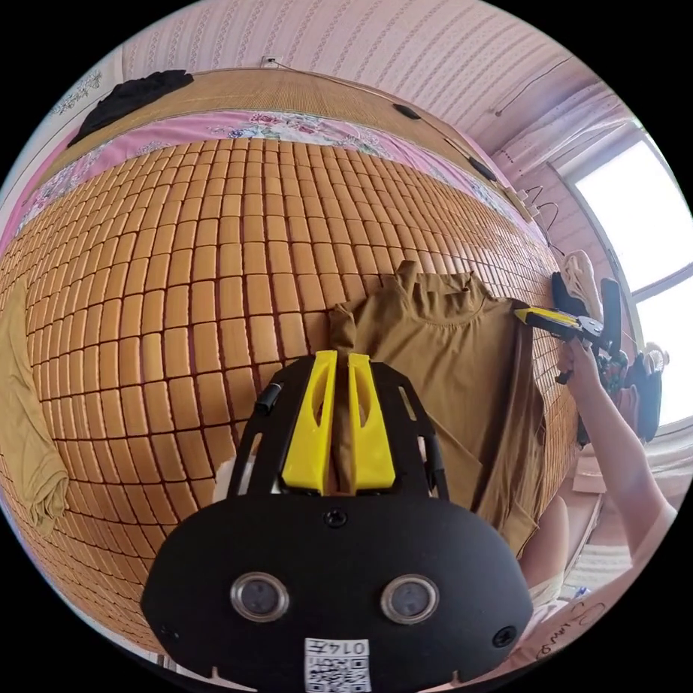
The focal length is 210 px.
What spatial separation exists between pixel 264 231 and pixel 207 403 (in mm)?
168

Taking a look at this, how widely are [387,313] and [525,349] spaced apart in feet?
1.020

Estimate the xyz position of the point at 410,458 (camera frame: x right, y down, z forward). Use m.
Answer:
(0.022, 0.038, 0.065)

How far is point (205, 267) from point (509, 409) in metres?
0.434

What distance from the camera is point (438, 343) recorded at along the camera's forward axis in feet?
0.777

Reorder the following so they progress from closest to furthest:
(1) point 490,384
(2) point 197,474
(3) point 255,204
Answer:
(2) point 197,474 → (3) point 255,204 → (1) point 490,384

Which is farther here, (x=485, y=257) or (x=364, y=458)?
(x=485, y=257)

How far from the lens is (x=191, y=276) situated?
0.151 m

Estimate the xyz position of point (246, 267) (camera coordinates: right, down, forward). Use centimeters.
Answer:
(-9.0, -7.1, 17.2)

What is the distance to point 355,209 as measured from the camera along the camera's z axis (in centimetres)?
24.2

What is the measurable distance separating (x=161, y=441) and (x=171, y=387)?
0.044 m

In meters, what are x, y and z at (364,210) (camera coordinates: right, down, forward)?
(0.024, -0.180, 0.247)

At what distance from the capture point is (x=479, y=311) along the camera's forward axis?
0.287 metres

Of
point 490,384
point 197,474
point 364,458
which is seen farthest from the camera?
point 490,384

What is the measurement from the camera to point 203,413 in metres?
0.133

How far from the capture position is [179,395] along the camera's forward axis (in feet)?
0.421

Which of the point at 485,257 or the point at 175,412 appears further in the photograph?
the point at 485,257

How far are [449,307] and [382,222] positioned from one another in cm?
14.2

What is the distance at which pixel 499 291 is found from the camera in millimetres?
336

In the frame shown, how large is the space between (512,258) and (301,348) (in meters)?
0.580

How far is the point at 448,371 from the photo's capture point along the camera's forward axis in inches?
9.20

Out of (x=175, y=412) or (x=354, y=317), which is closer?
(x=175, y=412)

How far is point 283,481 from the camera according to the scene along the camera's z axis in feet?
0.193
